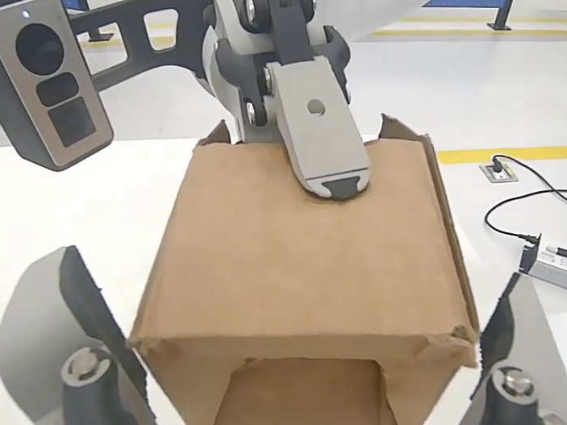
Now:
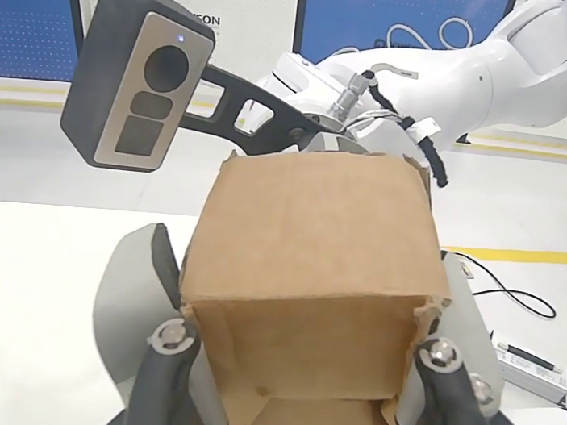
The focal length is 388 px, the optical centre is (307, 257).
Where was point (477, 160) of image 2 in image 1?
[518, 48]
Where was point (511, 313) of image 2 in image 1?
[560, 214]
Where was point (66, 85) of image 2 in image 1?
hidden
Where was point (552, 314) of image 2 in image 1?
out of view
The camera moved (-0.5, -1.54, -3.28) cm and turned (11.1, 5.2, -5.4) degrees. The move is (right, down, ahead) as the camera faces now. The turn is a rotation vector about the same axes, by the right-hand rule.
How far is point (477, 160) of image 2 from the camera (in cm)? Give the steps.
In image 1: (518, 48)
Lens distortion: too large to triangulate
Estimated depth: about 290.9 cm
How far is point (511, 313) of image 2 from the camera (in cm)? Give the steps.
In image 1: (560, 214)
Lens distortion: too large to triangulate
Estimated depth: about 151.0 cm
